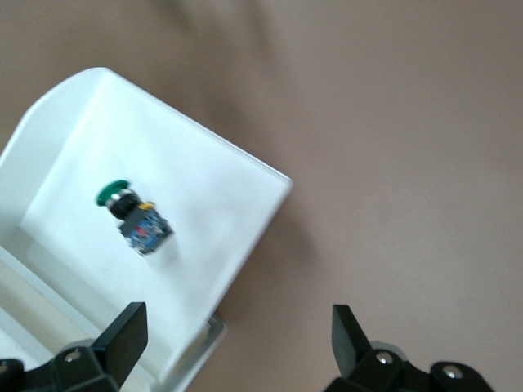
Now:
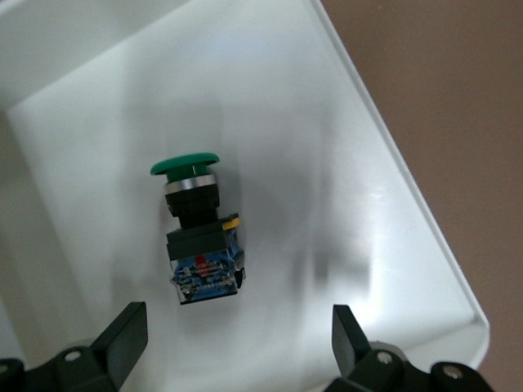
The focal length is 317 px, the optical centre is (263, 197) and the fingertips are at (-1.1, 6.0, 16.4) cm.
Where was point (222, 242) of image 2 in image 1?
[143, 214]
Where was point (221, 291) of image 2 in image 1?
[156, 238]
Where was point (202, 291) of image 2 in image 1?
[147, 244]
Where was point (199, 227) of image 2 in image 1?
[130, 214]
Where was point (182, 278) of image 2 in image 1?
[135, 243]
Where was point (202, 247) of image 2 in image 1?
[135, 222]
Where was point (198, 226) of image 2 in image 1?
[129, 214]
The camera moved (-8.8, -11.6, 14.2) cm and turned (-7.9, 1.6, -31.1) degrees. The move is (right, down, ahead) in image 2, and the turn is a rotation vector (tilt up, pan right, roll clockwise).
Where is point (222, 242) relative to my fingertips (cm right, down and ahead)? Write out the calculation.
Same point in image 1: (143, 214)
Lens distortion: small
With the camera's turn undone = (143, 214) rotated by (7.9, -1.6, 31.1) degrees = (152, 104)
Parallax in y = 104 - 242 = -138 px
Pixels from centre = 104 - 197 = -93 px
Depth = (focal length * move down - pixels from centre * move ahead) / parallax = (317 * (-11.6) - (-93) * 14.2) / (-138) = (-3677.2 - (-1320.6)) / (-138) = -2356.6 / (-138) = 17.1 cm
Right of the camera = (x - centre x) * depth / focal length = (222 - 263) * 17.1 / 317 = -2.2 cm
Down from the camera = (y - centre y) * depth / focal length = (242 - 197) * 17.1 / 317 = 2.4 cm
From the fingertips = (right, down, depth) - fingertips = (-2.2, 2.4, 17.1) - (-1.1, 6.0, 16.4) = (-1.1, -3.6, 0.7) cm
If I closed now, would that point be between the fingertips? no
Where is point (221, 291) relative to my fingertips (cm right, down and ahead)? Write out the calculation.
Same point in image 1: (156, 238)
Lens distortion: small
With the camera's turn undone = (156, 238) rotated by (7.9, -1.6, 31.1) degrees = (152, 132)
Parallax in y = 132 - 291 = -159 px
Pixels from centre = 132 - 197 = -65 px
Depth = (focal length * move down - pixels from centre * move ahead) / parallax = (317 * (-11.6) - (-65) * 14.2) / (-159) = (-3677.2 - (-923)) / (-159) = -2754.2 / (-159) = 17.3 cm
Right of the camera = (x - centre x) * depth / focal length = (221 - 263) * 17.3 / 317 = -2.3 cm
Down from the camera = (y - centre y) * depth / focal length = (291 - 197) * 17.3 / 317 = 5.1 cm
From the fingertips = (right, down, depth) - fingertips = (-2.3, 5.1, 17.3) - (-1.1, 6.0, 16.4) = (-1.2, -0.9, 0.9) cm
If I closed now, would that point be between the fingertips? maybe
